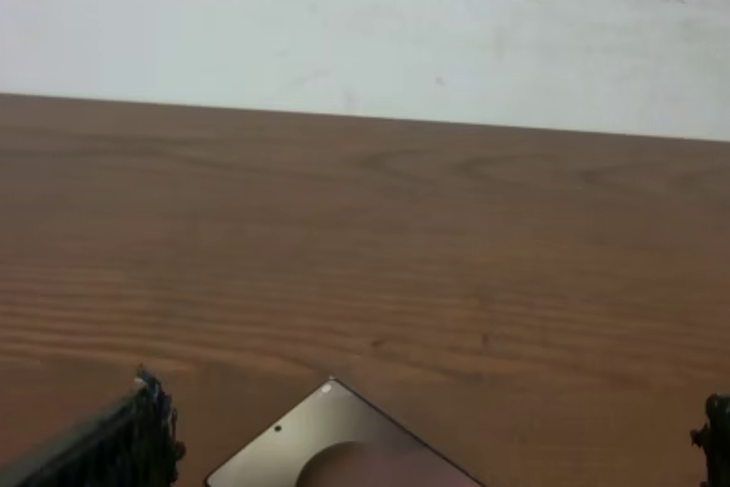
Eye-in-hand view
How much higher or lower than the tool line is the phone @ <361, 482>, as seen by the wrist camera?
144 mm down
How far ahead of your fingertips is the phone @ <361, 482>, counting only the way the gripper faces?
109 mm
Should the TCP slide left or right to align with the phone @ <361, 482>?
Left
